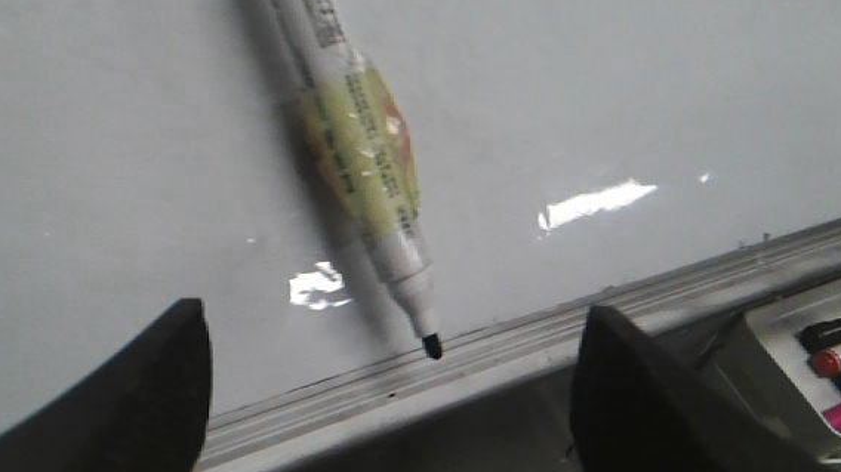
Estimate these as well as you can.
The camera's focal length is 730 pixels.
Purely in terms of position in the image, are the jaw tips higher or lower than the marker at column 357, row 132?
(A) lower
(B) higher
(A)
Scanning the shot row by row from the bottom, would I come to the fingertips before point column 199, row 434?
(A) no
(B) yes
(A)
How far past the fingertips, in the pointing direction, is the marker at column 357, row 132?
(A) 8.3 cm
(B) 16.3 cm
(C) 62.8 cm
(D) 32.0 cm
(A)
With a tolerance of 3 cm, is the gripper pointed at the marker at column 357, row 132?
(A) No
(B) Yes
(B)
